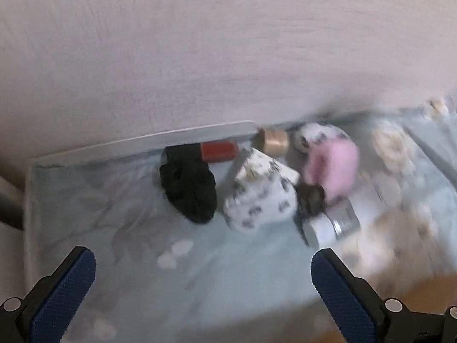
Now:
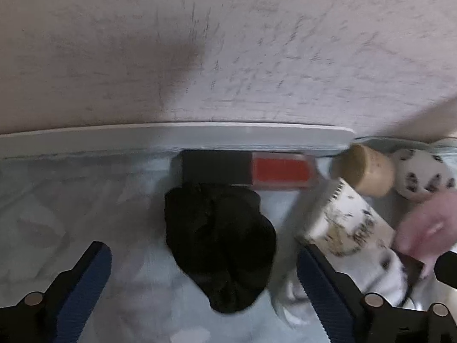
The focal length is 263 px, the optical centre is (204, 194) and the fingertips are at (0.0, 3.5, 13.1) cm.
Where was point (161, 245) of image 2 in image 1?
[161, 196]
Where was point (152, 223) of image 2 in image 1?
[155, 186]
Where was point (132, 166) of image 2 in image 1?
[141, 160]
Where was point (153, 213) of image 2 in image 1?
[155, 181]
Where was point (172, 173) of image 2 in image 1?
[162, 160]
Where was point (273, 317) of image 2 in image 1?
[227, 226]
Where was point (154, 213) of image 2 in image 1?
[156, 181]
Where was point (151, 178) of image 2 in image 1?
[151, 164]
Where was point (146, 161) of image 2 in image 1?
[148, 156]
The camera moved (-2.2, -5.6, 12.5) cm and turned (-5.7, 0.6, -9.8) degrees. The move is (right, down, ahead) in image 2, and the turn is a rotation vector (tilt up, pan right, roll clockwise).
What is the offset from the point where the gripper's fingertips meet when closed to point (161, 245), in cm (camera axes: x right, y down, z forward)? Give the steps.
Match in image 1: (161, 196)
Lens distortion: small
Without the rotation = (161, 196) rotated by (5.7, -0.6, 9.8) degrees = (160, 162)
Disparity in y = 162 - 245 = -83 px
Pixels from centre = 162 - 194 = -32 px
Depth = (focal length · move down - pixels from centre · move ahead) / disparity = (263 · (-5.6) - (-32) · 12.5) / (-83) = (-1472.8 - (-400)) / (-83) = -1072.8 / (-83) = 12.9 cm
Right of the camera = (x - centre x) · depth / focal length = (161 - 204) · 12.9 / 263 = -2.1 cm
Down from the camera = (y - centre y) · depth / focal length = (245 - 194) · 12.9 / 263 = 2.5 cm
Offset = (right, down, depth) - fingertips = (-2.1, 2.5, 12.9) - (0.0, 3.5, 13.1) = (-2.1, -1.0, -0.2) cm
Between the fingers? maybe
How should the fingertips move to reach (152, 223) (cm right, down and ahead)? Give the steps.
Match in image 1: (155, 186)
Lens distortion: small
Without the rotation = (155, 186) rotated by (5.7, -0.6, 9.8) degrees = (156, 151)
Disparity in y = 151 - 223 = -72 px
Pixels from centre = 151 - 194 = -43 px
Depth = (focal length · move down - pixels from centre · move ahead) / disparity = (263 · (-5.6) - (-43) · 12.5) / (-72) = (-1472.8 - (-537.5)) / (-72) = -935.3 / (-72) = 13.0 cm
Right of the camera = (x - centre x) · depth / focal length = (152 - 204) · 13.0 / 263 = -2.6 cm
Down from the camera = (y - centre y) · depth / focal length = (223 - 194) · 13.0 / 263 = 1.4 cm
Offset = (right, down, depth) - fingertips = (-2.6, 1.4, 13.0) - (0.0, 3.5, 13.1) = (-2.6, -2.1, -0.1) cm
Between the fingers? no
